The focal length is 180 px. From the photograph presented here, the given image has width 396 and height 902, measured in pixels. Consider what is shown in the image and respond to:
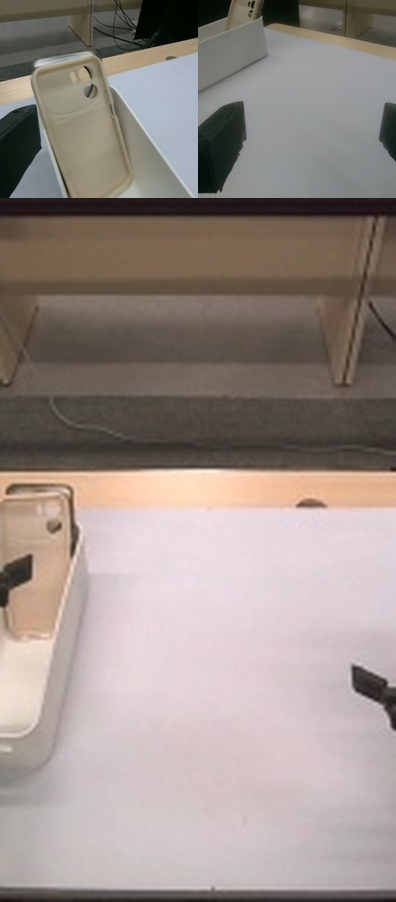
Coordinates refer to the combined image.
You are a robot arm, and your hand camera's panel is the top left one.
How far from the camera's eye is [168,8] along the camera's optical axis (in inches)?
52.31

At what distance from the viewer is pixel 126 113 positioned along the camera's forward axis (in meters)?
0.21

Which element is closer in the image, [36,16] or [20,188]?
[20,188]

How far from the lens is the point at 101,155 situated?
0.709 ft

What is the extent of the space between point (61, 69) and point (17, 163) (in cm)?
13.5

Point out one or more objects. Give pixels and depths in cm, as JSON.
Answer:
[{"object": "beige phone case", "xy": [82, 128], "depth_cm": 20.9}]

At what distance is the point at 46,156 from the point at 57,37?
74.53 inches

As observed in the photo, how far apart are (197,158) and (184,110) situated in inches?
3.91

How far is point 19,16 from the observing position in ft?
4.66

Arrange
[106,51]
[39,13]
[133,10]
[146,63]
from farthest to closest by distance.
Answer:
1. [133,10]
2. [106,51]
3. [39,13]
4. [146,63]

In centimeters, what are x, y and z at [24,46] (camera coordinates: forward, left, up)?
(179.3, 73.3, 51.6)

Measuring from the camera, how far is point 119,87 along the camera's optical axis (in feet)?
1.23

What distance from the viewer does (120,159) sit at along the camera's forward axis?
0.740 feet

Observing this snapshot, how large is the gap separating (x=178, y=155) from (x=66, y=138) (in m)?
0.18

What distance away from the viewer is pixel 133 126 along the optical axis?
0.20 m

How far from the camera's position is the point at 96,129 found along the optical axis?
0.21 m

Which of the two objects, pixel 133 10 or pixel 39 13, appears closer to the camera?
pixel 39 13

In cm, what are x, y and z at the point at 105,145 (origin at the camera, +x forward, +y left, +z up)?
(21.8, -0.8, -5.7)
